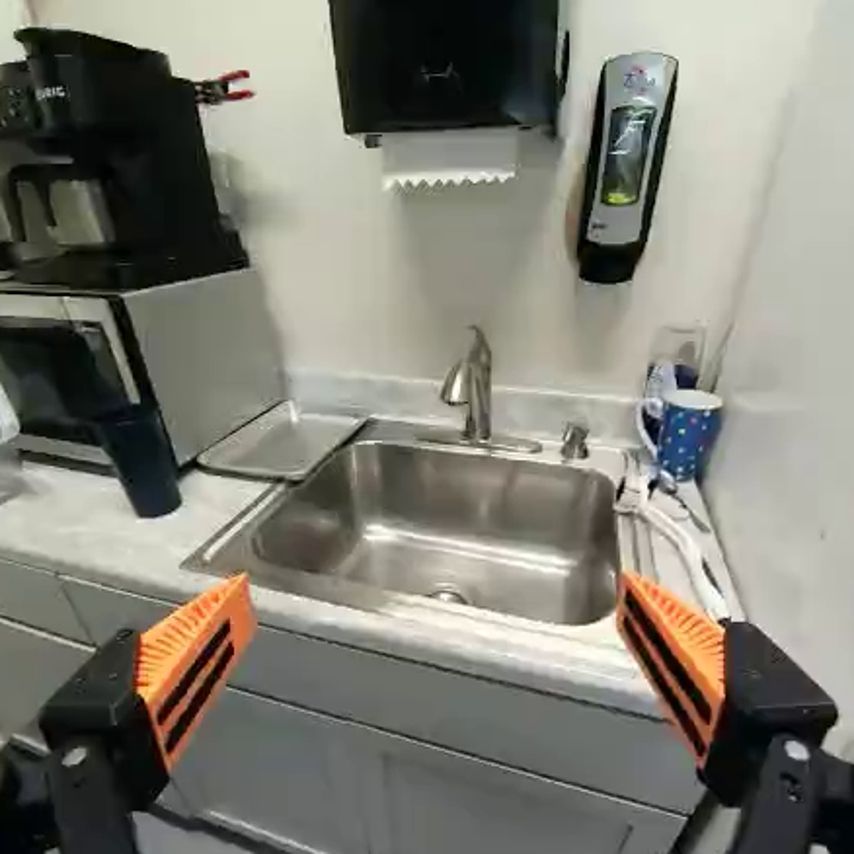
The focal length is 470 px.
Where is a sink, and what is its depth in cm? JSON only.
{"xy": [443, 525], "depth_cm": 95.8}
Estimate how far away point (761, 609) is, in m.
0.512
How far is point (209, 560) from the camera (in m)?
0.655
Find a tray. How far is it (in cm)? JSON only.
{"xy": [279, 441], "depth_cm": 93.8}
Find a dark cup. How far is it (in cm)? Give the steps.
Pixel: (137, 459)
Edges: (120, 410), (166, 513)
Size in pixels = sqrt((166 - 120)**2 + (513 - 410)**2) = 113 px
Actual size ~ 17.3 cm
Distance from the camera = focal length * actual size / size in pixels = 470 * 17.3 / 113 = 72.0 cm
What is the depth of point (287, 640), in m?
0.602
